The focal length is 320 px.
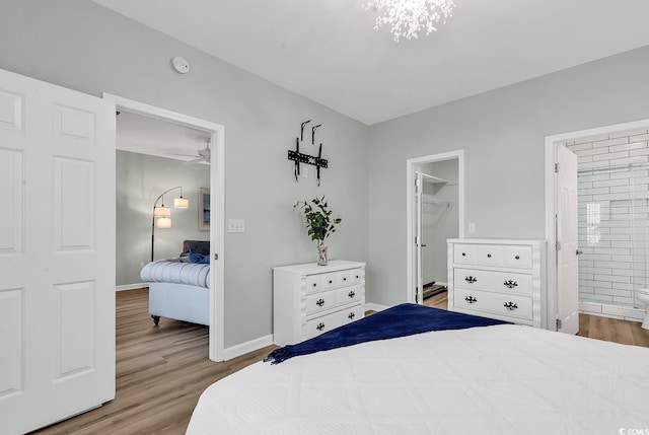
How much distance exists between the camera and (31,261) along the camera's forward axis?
5.91 ft

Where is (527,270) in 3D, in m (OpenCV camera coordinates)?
(1.81, 0.47, 2.88)

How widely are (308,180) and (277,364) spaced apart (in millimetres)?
2656

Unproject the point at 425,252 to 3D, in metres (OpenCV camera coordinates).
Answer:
(1.67, 0.59, 5.34)

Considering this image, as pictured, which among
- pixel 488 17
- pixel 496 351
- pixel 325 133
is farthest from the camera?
pixel 325 133

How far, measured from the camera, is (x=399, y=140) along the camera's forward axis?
428 centimetres

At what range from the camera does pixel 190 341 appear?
3.32 meters

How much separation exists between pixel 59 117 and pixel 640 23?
3990 mm

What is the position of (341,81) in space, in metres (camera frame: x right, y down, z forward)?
(0.17, -1.38, 3.29)

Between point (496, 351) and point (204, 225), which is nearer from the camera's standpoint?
point (496, 351)

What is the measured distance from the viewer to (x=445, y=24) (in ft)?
7.75

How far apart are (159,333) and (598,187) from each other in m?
5.78

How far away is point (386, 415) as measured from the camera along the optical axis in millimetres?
904

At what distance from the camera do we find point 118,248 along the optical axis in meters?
5.95

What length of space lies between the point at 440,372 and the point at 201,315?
295cm

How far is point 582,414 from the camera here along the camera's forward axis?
91 centimetres

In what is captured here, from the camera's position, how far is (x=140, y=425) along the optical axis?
1.89 m

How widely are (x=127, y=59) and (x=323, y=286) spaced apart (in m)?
2.44

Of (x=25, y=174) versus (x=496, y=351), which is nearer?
(x=496, y=351)

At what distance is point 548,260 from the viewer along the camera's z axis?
10.0 ft

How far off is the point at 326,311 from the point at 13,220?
2398 mm

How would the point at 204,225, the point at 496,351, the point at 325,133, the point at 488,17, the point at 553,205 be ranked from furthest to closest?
the point at 204,225 → the point at 325,133 → the point at 553,205 → the point at 488,17 → the point at 496,351
